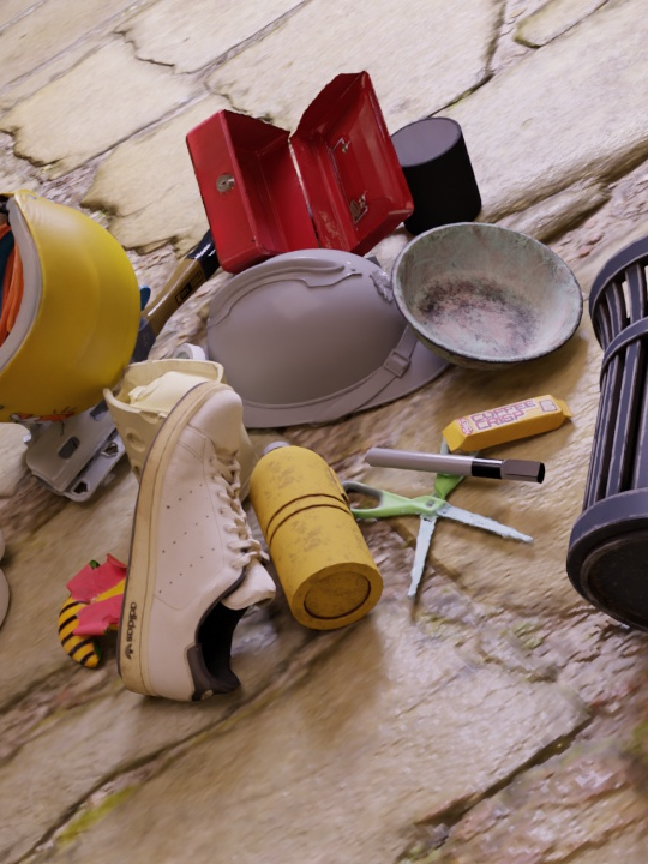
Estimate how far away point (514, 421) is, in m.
0.85
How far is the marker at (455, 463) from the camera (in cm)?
84.6
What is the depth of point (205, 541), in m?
0.77
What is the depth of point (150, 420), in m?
0.90
